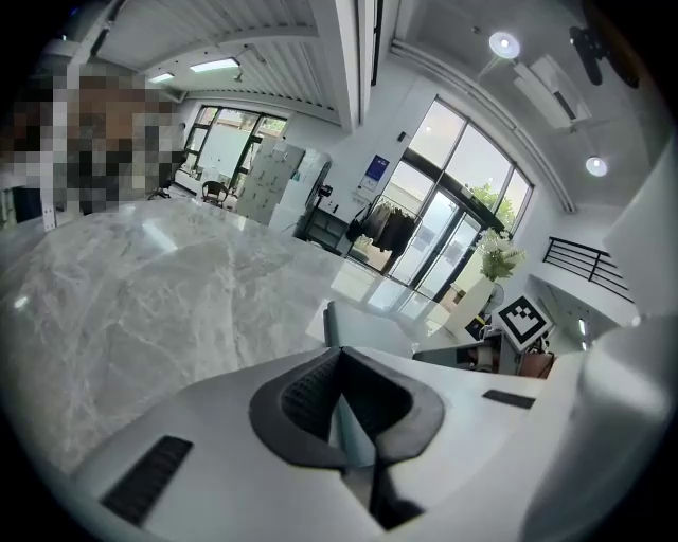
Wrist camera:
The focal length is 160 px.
Operator: From this vantage point, how far off is the vase? Tell me briefly. (Use "n/a" if it's out of view.)
Robot: Its depth is about 0.42 m.
Operator: Say the depth of the point at (x=387, y=129). Tell me briefly.
Robot: Looks like 2.46 m.
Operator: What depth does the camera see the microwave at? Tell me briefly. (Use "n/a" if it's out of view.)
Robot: n/a
